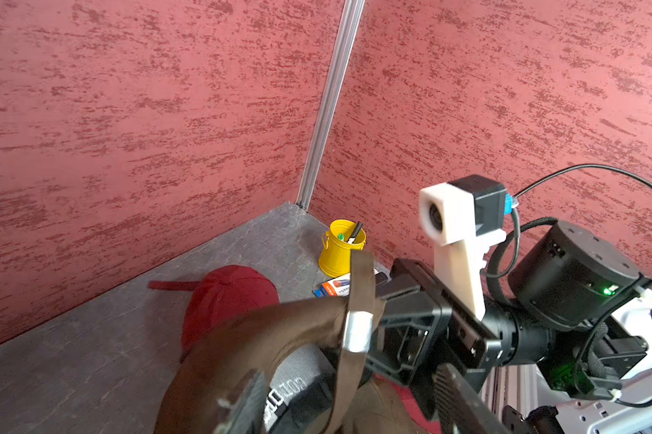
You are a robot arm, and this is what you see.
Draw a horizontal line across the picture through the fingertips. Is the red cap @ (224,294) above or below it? Above.
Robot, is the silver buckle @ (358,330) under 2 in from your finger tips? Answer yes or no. No.
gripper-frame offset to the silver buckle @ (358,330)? 0.2 in to the right, 1.5 in down, 2.2 in forward.
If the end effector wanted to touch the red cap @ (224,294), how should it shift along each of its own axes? 8.1 in to the left, 8.3 in down, 11.5 in forward.
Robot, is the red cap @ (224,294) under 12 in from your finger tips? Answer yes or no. No.
